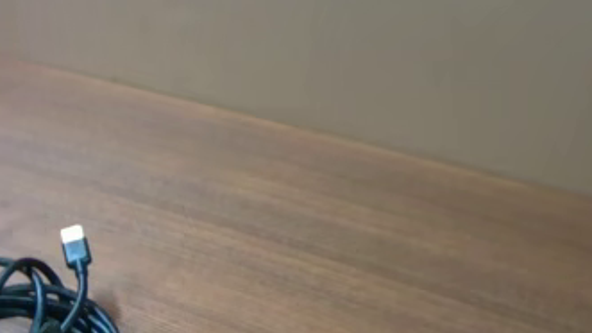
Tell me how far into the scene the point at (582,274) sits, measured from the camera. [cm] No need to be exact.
approximately 45 centimeters
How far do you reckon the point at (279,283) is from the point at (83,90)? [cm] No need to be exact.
approximately 44 centimeters
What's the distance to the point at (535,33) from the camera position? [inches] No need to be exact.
approximately 21 inches
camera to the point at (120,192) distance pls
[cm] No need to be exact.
approximately 52 centimeters
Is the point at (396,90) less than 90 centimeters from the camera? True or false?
true
